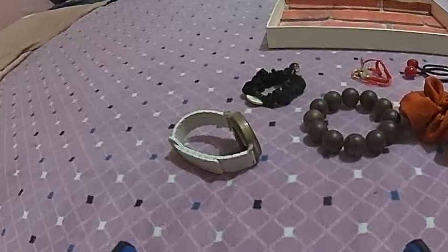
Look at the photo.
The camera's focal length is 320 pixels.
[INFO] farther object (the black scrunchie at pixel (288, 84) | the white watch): The black scrunchie
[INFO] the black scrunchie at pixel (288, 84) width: 7.2cm
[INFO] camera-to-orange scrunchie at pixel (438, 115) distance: 25.3cm
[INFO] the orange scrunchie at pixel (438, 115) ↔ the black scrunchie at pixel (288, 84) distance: 16.7cm
